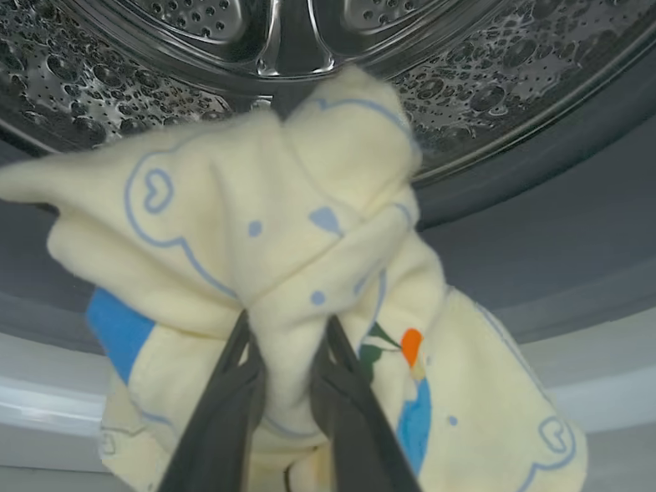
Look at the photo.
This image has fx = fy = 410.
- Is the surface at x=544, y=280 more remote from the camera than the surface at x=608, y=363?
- no
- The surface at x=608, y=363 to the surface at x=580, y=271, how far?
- Estimated: 6.9 centimetres.
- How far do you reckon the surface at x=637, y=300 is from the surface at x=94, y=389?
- Looks like 24.8 centimetres.
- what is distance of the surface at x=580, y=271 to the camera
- 13.9 centimetres or so.
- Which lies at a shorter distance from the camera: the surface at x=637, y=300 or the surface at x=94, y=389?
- The surface at x=637, y=300, I think.
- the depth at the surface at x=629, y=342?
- That's 16.7 centimetres.
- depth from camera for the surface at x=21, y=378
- 19.8 centimetres from the camera.
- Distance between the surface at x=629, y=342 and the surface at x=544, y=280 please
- About 5.5 centimetres.
